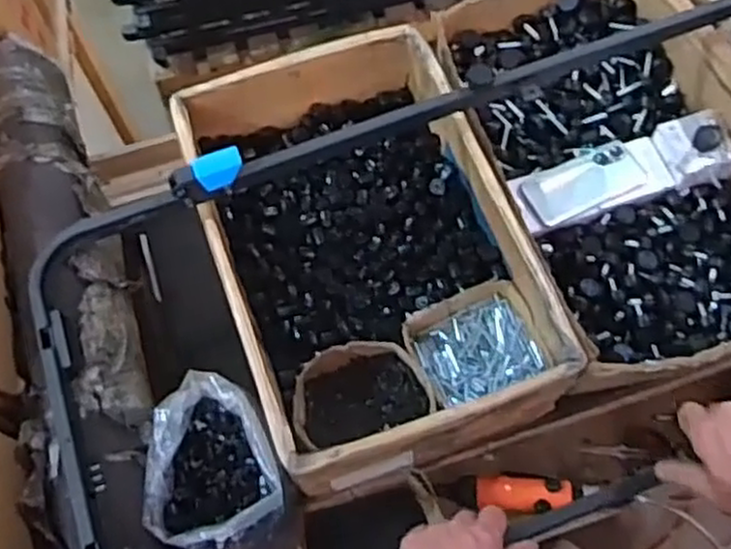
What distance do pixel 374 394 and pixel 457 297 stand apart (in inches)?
6.36

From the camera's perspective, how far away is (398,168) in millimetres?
1059

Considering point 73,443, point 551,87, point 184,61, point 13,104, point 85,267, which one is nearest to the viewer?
point 73,443

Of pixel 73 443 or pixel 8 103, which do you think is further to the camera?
pixel 8 103

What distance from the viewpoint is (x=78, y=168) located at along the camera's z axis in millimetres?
957

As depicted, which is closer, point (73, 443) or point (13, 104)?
point (73, 443)

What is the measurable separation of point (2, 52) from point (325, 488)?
705 millimetres

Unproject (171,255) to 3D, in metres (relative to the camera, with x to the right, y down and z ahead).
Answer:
(-0.296, -0.029, 1.155)

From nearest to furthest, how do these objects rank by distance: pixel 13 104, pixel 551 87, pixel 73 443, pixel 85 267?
pixel 73 443
pixel 85 267
pixel 13 104
pixel 551 87

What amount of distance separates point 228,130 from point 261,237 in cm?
17.3

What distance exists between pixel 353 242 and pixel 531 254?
0.832 feet

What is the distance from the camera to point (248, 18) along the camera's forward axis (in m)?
2.046

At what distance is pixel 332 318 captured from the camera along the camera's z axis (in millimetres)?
980

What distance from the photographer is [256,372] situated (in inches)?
32.25

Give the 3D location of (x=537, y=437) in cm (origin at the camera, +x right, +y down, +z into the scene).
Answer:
(23.0, 21.8, 101.1)

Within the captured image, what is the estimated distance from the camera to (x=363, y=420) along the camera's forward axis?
95.7 cm

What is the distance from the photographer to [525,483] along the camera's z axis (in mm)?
932

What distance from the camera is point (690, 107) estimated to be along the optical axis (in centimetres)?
106.2

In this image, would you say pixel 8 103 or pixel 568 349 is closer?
pixel 568 349

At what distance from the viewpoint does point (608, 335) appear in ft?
3.071

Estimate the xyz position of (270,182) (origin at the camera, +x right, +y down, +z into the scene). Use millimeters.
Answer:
(-130, -127, 1035)

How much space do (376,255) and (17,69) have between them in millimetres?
543

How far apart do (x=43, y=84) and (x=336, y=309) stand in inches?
19.75
